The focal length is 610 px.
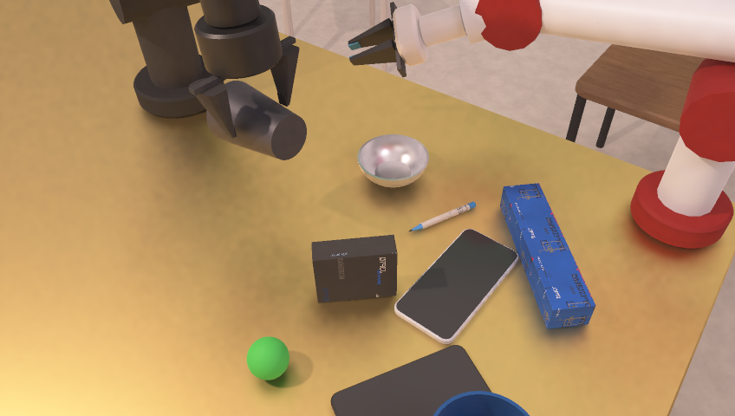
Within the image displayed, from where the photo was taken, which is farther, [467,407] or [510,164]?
[510,164]

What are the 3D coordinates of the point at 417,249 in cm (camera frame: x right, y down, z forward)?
(6.1, 5.0, 74.0)

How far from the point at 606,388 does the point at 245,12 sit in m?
0.505

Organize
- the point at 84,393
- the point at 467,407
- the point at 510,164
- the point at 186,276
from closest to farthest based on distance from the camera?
1. the point at 467,407
2. the point at 84,393
3. the point at 186,276
4. the point at 510,164

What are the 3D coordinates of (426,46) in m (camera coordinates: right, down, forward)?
(0.080, -0.220, 0.827)

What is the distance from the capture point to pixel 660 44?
65.0 centimetres

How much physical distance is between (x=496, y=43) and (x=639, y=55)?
3.914 ft

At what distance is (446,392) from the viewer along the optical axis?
59.6cm

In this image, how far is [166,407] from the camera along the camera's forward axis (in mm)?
601

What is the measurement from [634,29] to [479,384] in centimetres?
41.2

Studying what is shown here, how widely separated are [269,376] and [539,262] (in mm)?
317

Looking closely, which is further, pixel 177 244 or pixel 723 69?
pixel 177 244

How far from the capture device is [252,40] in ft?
1.861

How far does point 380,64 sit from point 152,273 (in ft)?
6.704

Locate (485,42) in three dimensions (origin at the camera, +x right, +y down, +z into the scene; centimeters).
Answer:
(53.3, -74.7, 273.0)

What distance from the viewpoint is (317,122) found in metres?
0.926

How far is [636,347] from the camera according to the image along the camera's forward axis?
0.636m

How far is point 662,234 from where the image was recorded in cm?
72.7

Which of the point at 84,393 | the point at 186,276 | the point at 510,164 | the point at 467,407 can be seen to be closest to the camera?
the point at 467,407

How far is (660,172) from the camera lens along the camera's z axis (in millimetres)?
776

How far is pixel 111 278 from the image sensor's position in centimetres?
71.9

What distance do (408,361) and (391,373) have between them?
0.088 feet

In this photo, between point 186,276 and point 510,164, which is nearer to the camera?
point 186,276
